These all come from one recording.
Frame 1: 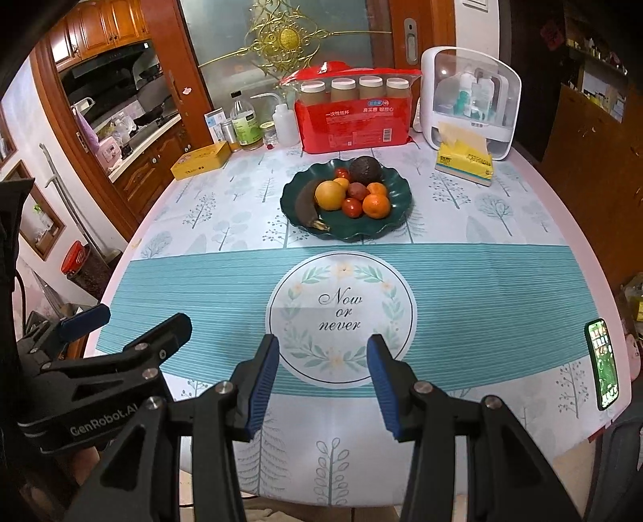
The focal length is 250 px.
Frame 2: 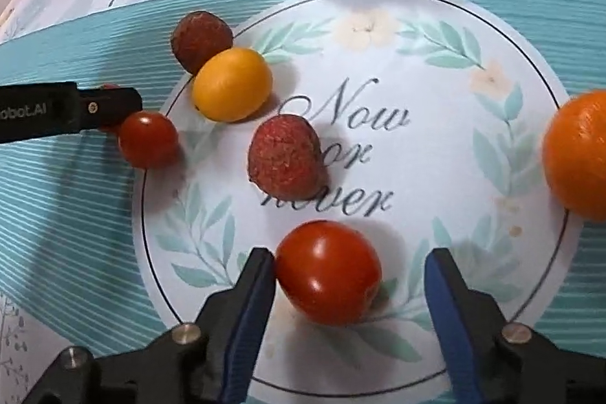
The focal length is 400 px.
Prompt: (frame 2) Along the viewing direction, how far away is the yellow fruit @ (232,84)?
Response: Roughly 6.2 in

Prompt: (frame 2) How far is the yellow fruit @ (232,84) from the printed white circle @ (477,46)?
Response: Roughly 4.4 in

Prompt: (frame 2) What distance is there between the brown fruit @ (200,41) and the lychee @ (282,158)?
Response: Roughly 3.4 in

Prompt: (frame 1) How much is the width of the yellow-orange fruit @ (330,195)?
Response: Roughly 2.0 in

